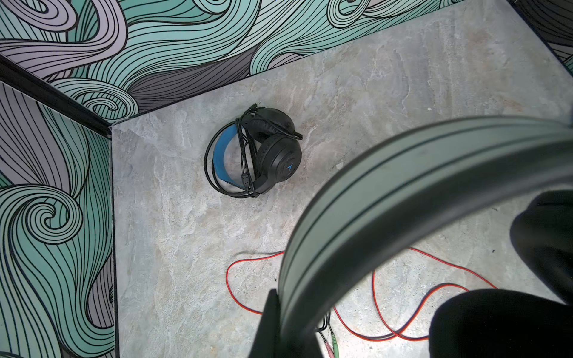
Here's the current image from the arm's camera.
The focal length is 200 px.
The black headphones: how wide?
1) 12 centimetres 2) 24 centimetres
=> 2)
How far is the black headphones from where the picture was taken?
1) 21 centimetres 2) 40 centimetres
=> 2)
